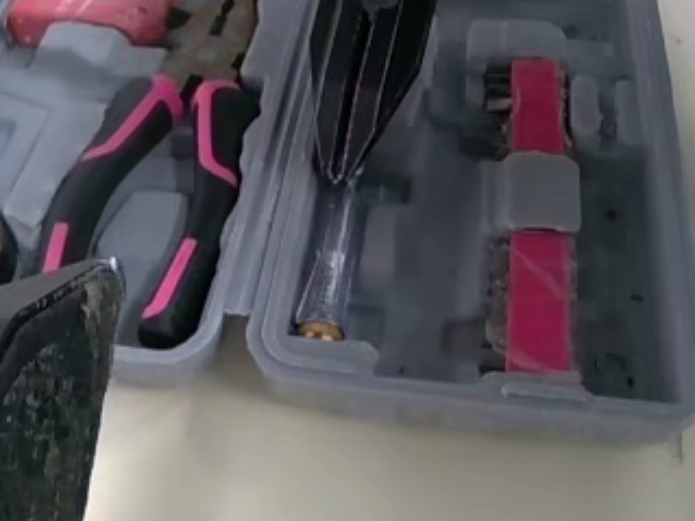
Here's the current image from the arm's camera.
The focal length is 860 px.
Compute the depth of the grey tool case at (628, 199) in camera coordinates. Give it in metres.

0.260 metres.

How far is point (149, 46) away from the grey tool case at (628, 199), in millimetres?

174 millimetres.

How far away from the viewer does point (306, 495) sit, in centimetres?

21.3 centimetres.

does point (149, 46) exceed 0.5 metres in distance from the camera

Nope.

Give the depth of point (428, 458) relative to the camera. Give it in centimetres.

21.8 centimetres.

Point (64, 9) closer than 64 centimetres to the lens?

Yep.

